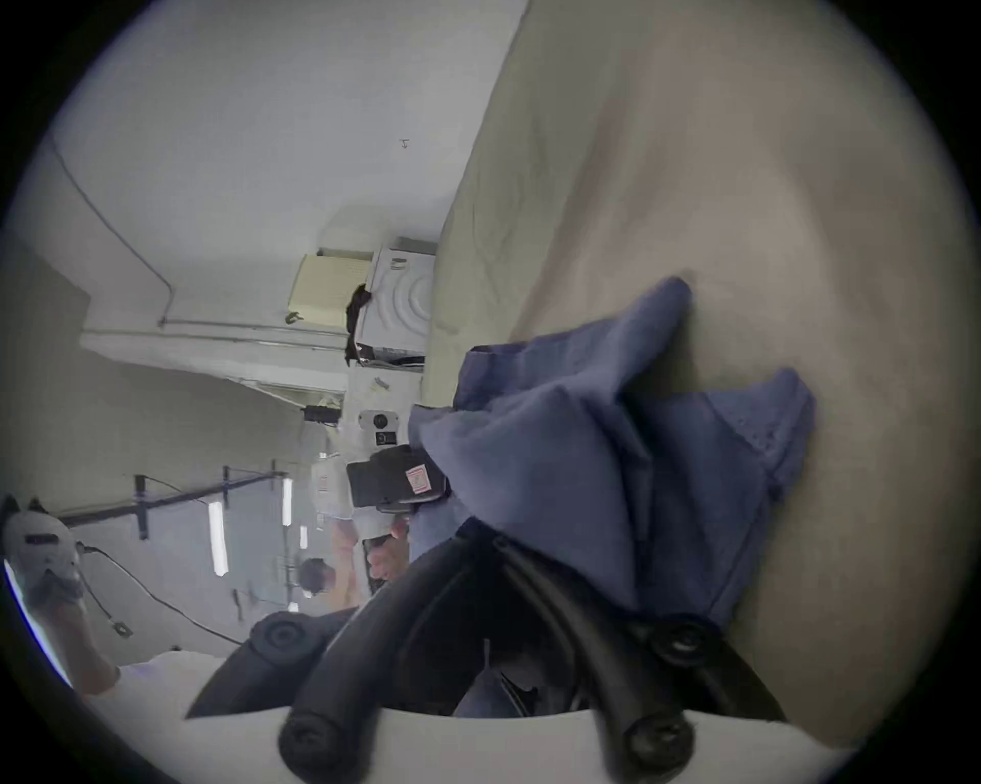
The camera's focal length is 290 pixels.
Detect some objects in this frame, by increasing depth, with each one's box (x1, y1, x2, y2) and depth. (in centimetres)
- white washing machine: [354, 248, 435, 361], 128.8 cm
- yellow box: [288, 254, 371, 330], 141.2 cm

